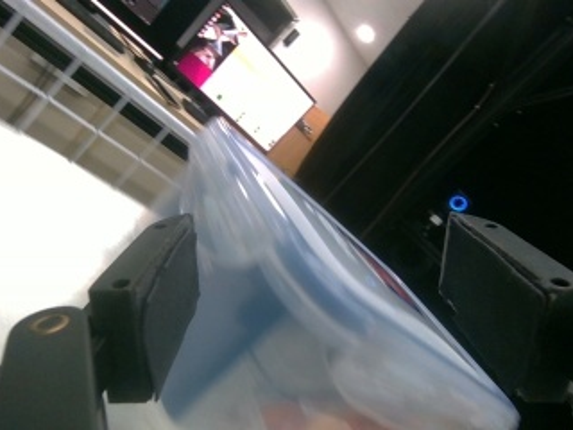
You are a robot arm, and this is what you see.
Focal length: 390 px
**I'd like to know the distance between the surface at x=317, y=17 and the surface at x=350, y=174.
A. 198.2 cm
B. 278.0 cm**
B.

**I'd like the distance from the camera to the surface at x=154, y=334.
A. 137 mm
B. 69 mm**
B.

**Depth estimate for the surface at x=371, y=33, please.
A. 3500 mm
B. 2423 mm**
A.

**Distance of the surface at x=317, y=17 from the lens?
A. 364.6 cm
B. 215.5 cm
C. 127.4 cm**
A.

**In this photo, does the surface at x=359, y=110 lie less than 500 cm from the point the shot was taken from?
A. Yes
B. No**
A.

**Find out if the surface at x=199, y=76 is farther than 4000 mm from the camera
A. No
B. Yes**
A.

